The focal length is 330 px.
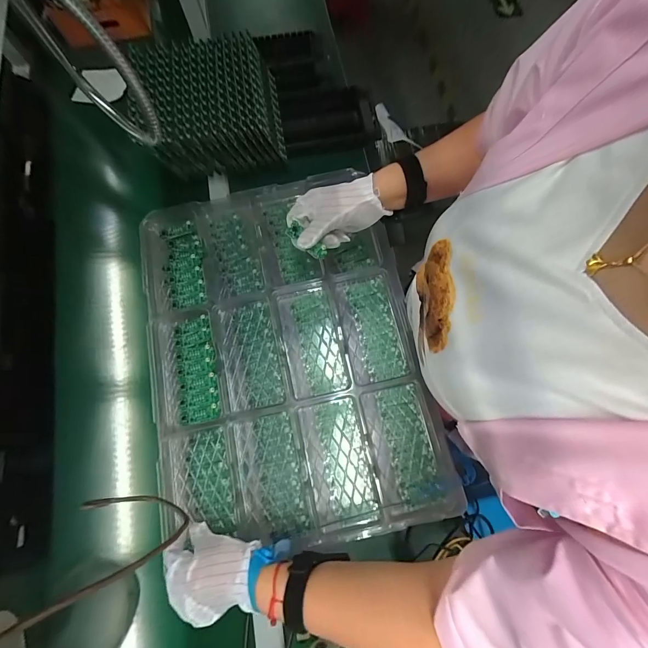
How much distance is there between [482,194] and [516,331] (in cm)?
11.5

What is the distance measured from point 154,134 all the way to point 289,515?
47.8 cm

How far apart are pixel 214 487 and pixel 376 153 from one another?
3.714ft

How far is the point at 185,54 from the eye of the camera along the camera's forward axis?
60.9 cm

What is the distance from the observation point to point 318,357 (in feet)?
1.640

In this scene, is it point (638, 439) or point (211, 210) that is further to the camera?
point (211, 210)

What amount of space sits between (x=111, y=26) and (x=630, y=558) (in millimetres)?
1299

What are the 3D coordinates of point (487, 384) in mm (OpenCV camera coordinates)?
(119, 44, 237)

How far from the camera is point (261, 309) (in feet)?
1.741

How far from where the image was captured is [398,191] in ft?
1.326

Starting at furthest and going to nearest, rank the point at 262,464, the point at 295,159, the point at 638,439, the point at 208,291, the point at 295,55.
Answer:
the point at 295,55 → the point at 295,159 → the point at 208,291 → the point at 262,464 → the point at 638,439

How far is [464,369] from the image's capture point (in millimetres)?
251

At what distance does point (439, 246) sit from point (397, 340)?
244 mm

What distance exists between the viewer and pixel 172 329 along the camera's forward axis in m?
0.523

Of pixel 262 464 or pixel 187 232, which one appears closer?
pixel 262 464

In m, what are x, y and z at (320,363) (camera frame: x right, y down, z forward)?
(-0.005, 0.061, 0.500)

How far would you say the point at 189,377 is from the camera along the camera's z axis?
0.493 m

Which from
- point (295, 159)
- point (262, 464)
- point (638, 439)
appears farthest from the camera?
point (295, 159)

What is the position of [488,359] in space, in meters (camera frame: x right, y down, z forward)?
(0.119, 0.026, 0.235)

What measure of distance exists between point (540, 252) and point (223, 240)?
1.589 feet

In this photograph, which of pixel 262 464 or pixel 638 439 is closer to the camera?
pixel 638 439

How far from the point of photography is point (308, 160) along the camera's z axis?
70.3 cm

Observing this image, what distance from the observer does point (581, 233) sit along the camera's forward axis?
196 millimetres
